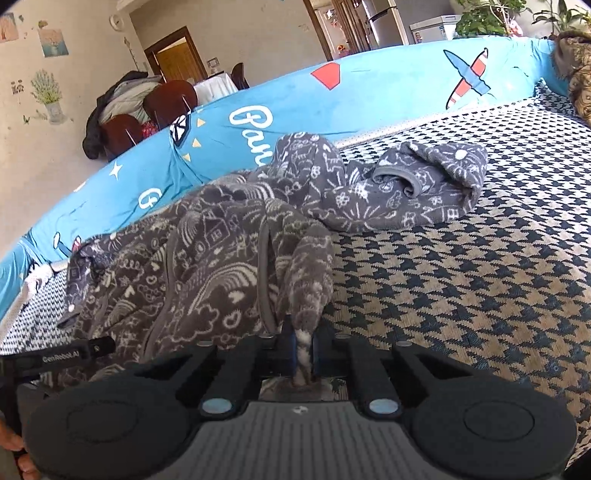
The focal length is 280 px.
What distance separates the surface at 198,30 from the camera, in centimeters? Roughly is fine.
323 cm

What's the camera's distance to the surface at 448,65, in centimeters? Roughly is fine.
46 cm

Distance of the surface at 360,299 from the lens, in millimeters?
218 mm

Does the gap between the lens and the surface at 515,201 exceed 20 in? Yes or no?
no

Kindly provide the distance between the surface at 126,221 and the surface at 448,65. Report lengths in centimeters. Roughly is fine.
83 cm

